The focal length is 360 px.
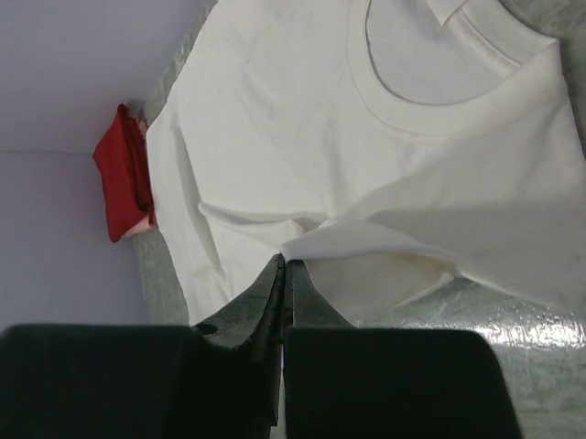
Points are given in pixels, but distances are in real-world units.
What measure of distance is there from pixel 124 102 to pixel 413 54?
0.620 meters

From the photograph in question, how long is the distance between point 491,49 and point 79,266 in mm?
895

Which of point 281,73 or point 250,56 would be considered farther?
point 250,56

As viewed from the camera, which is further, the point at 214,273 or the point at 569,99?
the point at 214,273

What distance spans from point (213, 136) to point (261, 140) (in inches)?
4.62

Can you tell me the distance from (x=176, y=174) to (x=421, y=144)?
0.458 meters

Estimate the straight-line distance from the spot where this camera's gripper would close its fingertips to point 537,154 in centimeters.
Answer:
17.7

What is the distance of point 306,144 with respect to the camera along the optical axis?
0.374 meters

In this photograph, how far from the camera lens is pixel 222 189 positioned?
0.516 metres

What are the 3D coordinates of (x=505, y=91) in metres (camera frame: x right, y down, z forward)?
(0.132, -0.082, 0.229)

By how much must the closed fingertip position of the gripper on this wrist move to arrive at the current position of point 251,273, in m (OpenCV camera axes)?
(-0.060, 0.055, 0.331)

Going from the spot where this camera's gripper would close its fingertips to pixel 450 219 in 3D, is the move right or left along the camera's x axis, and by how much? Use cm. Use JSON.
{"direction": "right", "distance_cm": 11.7}

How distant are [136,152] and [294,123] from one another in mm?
435

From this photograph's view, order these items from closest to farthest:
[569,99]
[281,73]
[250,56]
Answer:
[569,99]
[281,73]
[250,56]

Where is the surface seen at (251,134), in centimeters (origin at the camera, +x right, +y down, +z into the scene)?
(-6.1, -10.3, 44.7)

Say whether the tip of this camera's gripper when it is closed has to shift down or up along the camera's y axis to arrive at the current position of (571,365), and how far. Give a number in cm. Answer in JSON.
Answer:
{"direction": "down", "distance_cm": 7.2}

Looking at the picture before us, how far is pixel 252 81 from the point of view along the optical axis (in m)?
0.433

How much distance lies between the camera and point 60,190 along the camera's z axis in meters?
0.842

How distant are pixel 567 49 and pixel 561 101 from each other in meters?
0.028

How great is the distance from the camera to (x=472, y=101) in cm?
24.5

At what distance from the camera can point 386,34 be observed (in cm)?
29.0

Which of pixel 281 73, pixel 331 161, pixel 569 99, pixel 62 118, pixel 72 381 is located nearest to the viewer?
pixel 72 381

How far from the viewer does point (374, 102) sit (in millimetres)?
305

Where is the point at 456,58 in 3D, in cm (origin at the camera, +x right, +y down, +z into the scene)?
(11.0, -11.2, 25.0)

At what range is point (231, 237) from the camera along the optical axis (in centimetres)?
50.9

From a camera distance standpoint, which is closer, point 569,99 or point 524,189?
point 569,99

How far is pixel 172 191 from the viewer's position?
64.5cm
